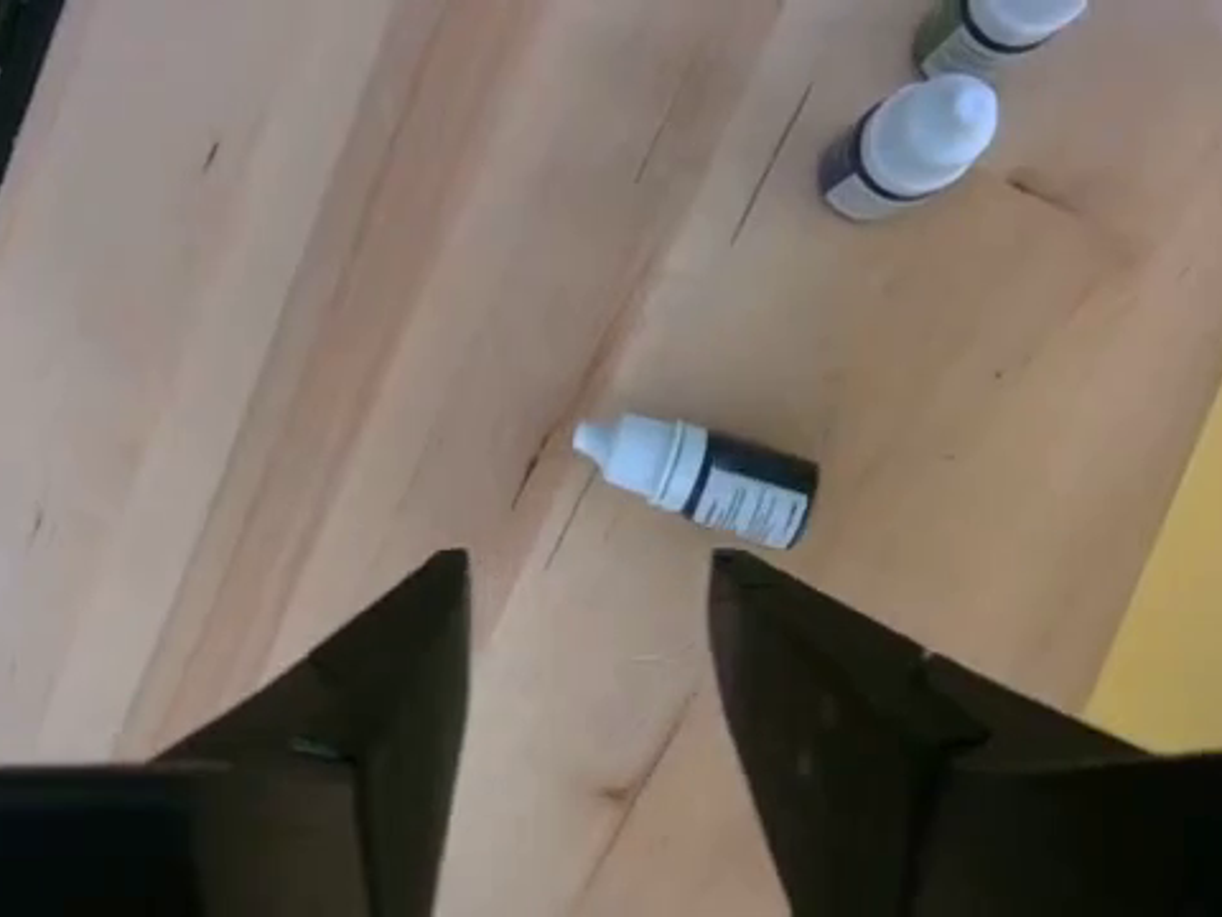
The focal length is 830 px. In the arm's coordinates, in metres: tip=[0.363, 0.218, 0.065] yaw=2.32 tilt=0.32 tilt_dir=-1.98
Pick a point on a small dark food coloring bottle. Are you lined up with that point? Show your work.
Small dark food coloring bottle: at (706, 480)
Where the gripper would land: (618, 516)
Offset right in the picture ≈ 0.017 m
Offset up in the picture ≈ 0.010 m
Picture right, in the arm's axes = (cos(yaw), sin(yaw)) = (cos(2.32), sin(2.32)) = (-0.681, 0.732)
Picture up, in the arm's axes = (-sin(yaw), cos(yaw)) = (-0.732, -0.681)
Move = offset right · picture right + offset up · picture up = 0.017 · (-0.681, 0.732) + 0.010 · (-0.732, -0.681) = (-0.019, 0.006) m
Goal = tip + move = (0.363, 0.218) + (-0.019, 0.006) = (0.344, 0.224) m
Distance to move = √((-0.019)² + 0.006²) = 0.01992 m
Lined up (within 0.02 m)? 0.01992 < 0.02, so yes
